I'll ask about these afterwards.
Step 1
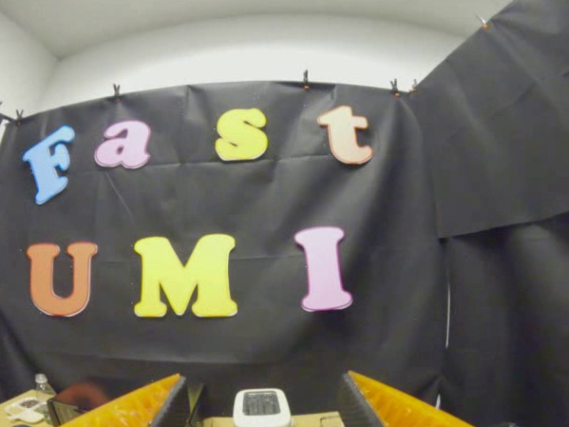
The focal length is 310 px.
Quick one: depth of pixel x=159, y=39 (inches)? 67.6 inches
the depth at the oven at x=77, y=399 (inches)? 17.2 inches
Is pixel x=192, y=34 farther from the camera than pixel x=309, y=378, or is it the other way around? pixel x=192, y=34
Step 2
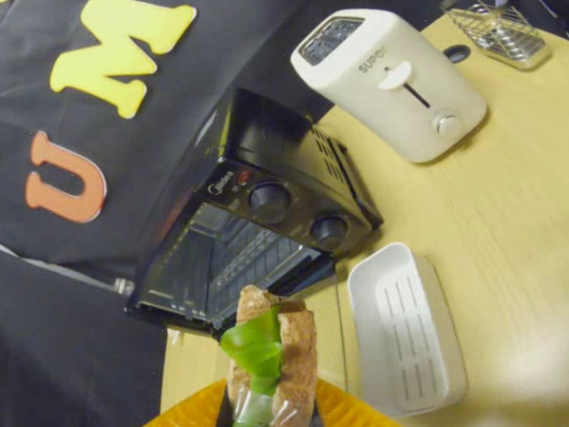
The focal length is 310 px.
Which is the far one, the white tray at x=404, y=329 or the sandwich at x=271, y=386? the white tray
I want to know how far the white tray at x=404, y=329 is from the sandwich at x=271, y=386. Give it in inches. 7.2 inches
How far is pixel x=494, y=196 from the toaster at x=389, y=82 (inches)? 5.7 inches
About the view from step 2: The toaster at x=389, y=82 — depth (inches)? 9.0 inches
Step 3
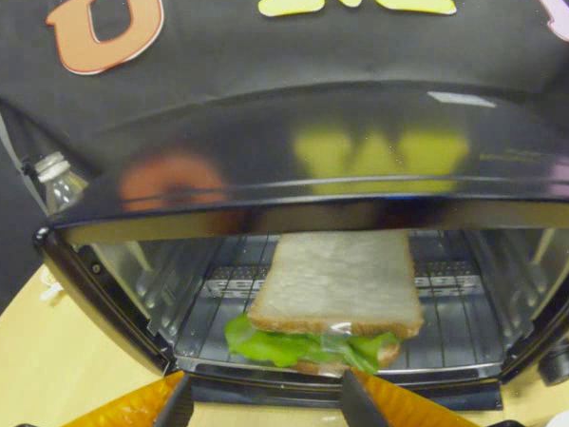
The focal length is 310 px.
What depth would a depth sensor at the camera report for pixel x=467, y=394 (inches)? 6.2 inches
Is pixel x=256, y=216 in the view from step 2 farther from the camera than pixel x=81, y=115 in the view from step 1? no
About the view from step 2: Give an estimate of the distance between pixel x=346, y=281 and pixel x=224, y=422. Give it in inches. 10.3 inches
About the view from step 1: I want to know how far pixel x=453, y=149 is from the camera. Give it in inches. 38.5 inches
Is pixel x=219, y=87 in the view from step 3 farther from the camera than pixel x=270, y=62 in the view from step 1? no
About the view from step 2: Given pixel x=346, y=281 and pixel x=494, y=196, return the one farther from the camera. pixel x=346, y=281
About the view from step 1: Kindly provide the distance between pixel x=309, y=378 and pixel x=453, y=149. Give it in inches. 41.0 inches
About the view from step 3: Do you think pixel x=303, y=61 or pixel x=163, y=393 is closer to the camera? pixel x=163, y=393
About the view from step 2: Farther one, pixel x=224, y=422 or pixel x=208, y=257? pixel x=208, y=257
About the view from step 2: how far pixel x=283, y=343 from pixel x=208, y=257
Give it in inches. 18.9 inches
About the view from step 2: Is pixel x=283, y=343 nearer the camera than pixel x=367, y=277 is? yes
